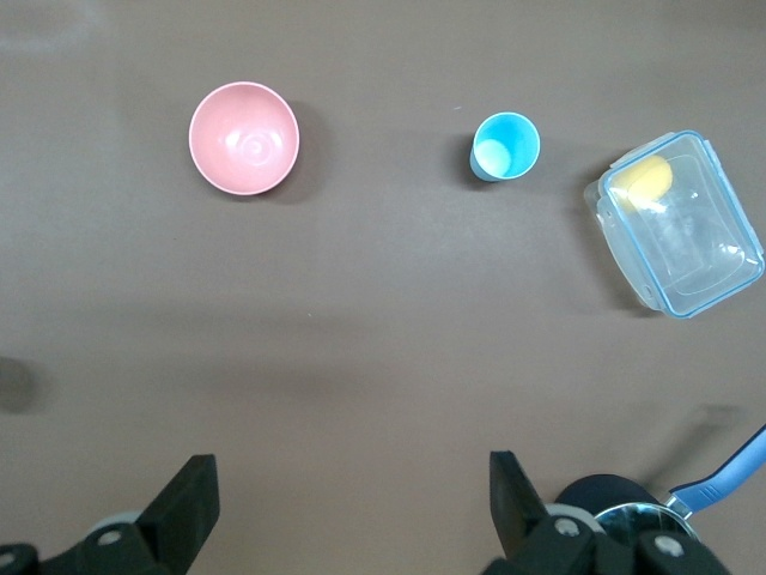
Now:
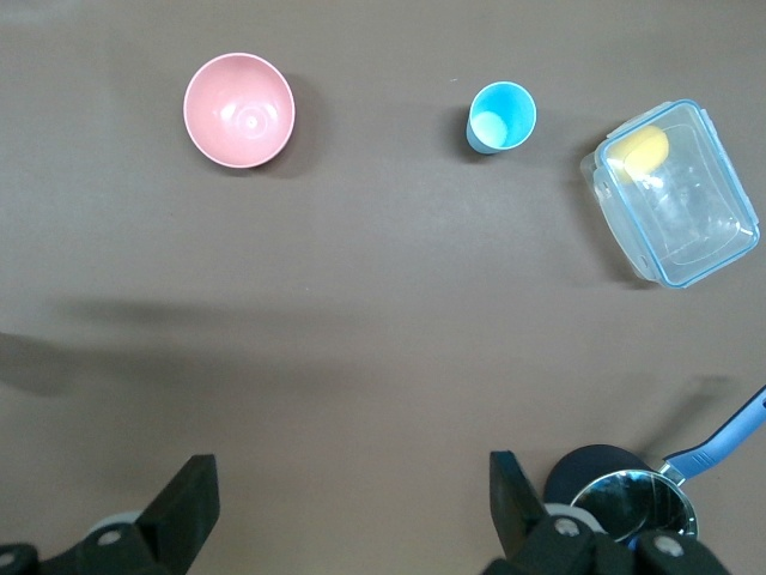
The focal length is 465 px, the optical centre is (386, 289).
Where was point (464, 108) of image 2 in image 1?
[468, 136]
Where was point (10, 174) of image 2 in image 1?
[15, 198]
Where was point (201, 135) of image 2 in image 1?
[206, 162]
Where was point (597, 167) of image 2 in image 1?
[601, 196]
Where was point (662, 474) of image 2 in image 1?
[668, 508]
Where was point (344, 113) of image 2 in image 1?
[348, 140]
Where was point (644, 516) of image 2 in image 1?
hidden
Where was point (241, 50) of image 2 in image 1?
[247, 79]
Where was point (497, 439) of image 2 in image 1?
hidden
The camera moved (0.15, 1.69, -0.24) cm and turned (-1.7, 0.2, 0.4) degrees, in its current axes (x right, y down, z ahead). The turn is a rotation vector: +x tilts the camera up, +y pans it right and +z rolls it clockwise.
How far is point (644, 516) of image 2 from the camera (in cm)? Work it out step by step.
Match in image 1: hidden, so can't triangulate
Estimated depth ≈ 58.6 cm
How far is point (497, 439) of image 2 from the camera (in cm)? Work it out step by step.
Match in image 1: hidden, so can't triangulate
Estimated depth ≈ 64.9 cm
